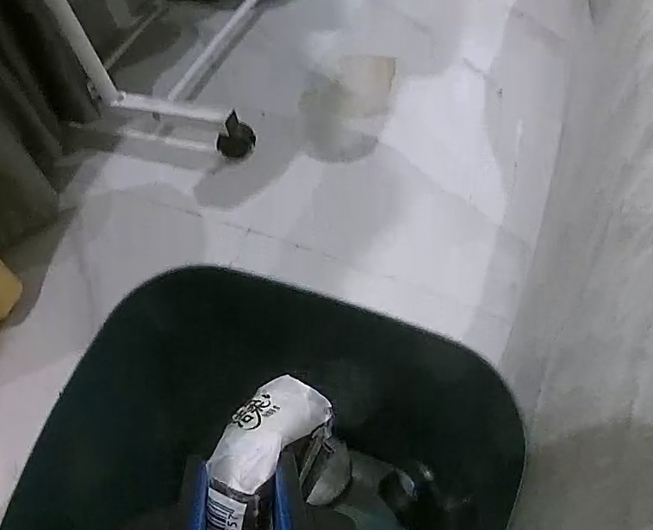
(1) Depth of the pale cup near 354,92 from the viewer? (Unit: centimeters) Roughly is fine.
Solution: 73cm
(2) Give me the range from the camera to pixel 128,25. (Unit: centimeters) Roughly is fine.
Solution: 79cm
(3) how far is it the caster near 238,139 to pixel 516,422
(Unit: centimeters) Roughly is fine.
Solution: 53cm
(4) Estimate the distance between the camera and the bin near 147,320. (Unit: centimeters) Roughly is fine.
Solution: 28cm
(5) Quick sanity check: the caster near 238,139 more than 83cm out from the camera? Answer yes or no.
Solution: no
